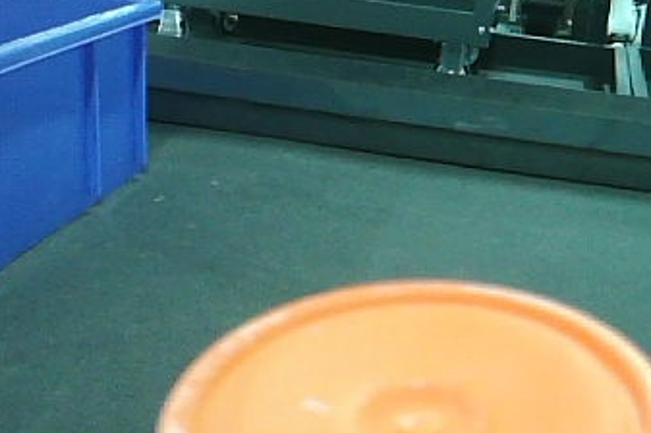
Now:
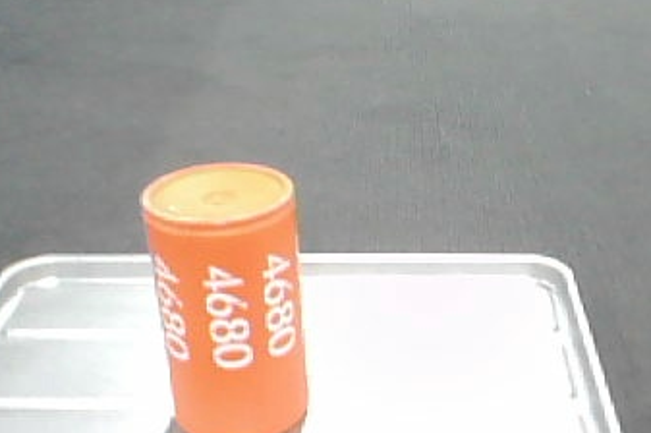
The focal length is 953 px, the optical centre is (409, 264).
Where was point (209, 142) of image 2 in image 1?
hidden
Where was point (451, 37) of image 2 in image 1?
[573, 292]
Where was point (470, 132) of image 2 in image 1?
hidden
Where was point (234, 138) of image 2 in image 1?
hidden
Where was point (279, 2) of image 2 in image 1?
[426, 224]
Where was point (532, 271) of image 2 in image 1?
out of view
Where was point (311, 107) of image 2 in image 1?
hidden
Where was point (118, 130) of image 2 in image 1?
hidden
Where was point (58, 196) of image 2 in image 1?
out of view
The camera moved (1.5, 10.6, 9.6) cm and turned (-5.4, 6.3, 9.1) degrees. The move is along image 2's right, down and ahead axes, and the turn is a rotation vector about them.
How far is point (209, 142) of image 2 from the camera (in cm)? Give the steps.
In image 1: hidden, so can't triangulate
Estimated depth ≈ 55.1 cm
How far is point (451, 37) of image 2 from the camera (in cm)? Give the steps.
In image 1: (573, 292)
Lens distortion: small
Corrected for the turn = (573, 292) rotated by (5.4, -6.3, -9.1) degrees = (463, 185)
Disparity in y = 185 - 37 = 148 px
Pixels from centre = 185 - 264 = -79 px
Depth = (focal length × move down - pixels from centre × move ahead) / disparity = (953 × 10.6 - (-79) × 9.6) / 148 = (10101.8 - (-758.4)) / 148 = 10860.2 / 148 = 73.4 cm
